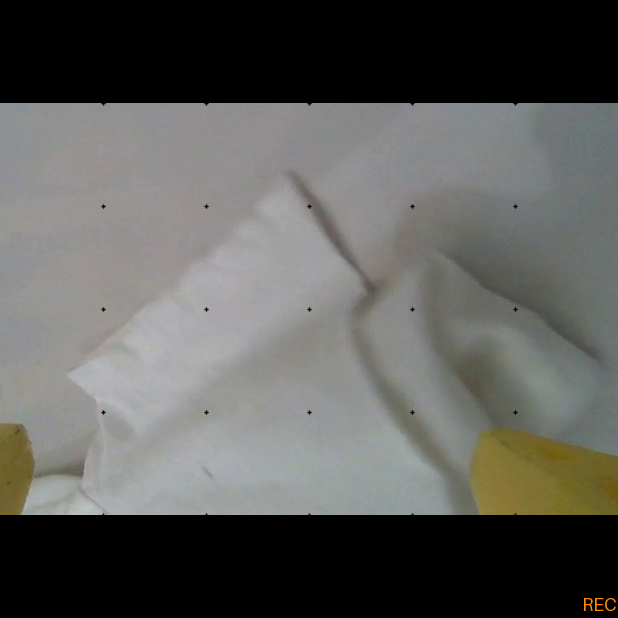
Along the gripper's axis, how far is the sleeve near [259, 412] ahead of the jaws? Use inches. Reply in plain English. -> 3 inches more.
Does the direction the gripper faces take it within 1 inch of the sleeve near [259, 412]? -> No.
